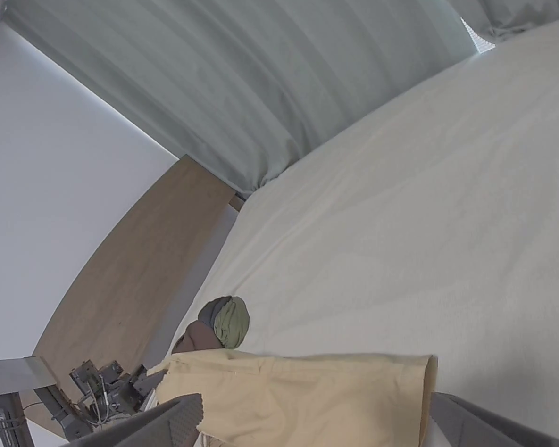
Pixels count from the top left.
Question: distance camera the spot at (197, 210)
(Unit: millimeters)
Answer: Looks like 1351 millimeters.

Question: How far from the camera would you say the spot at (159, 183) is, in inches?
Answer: I'd estimate 50.5 inches.

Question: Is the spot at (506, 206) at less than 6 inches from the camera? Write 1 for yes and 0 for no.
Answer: 0

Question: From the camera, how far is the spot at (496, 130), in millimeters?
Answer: Around 350 millimeters.

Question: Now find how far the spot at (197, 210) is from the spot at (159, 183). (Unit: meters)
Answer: Estimated: 0.248 meters.

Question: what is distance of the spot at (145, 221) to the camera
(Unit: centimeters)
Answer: About 114.1 centimeters from the camera.

